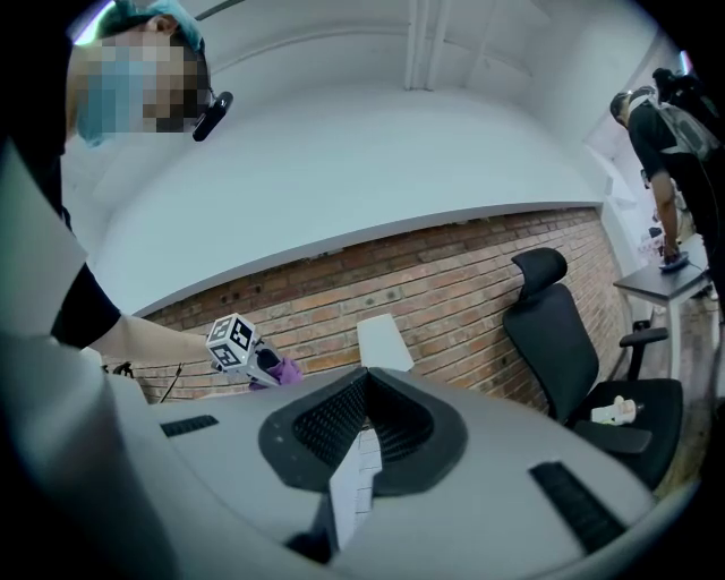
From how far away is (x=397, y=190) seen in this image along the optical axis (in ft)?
2.004

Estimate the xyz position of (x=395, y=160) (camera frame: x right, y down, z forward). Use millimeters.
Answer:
(131, -559, 659)

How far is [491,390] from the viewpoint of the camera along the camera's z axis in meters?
0.540

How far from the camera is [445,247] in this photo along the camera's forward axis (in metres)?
0.701

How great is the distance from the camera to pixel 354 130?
0.726 meters

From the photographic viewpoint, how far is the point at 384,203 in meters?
0.596

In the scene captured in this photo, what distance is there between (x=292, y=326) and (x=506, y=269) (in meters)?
0.981

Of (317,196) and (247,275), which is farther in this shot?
(247,275)

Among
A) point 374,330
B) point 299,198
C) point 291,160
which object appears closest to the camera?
point 374,330

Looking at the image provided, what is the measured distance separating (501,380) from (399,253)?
69.1 cm

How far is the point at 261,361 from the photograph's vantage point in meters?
0.357

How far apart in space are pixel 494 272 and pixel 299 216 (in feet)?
2.807

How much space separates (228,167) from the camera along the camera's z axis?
0.695m

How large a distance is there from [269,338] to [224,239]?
446mm

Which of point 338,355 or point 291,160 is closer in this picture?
point 338,355

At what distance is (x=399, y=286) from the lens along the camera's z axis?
66.2cm

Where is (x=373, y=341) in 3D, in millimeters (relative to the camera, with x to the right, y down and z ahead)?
(19, 160, 474)
